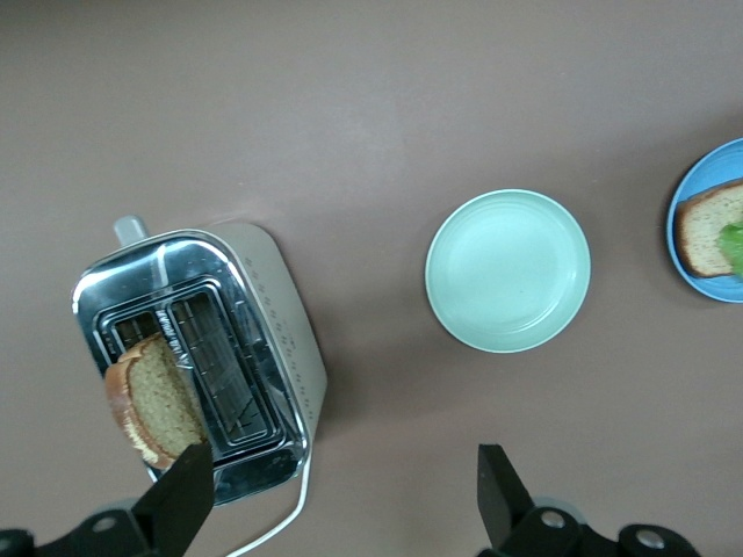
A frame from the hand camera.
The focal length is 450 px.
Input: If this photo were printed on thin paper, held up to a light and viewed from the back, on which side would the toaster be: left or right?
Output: Right.
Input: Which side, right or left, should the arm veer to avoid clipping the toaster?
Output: Right.
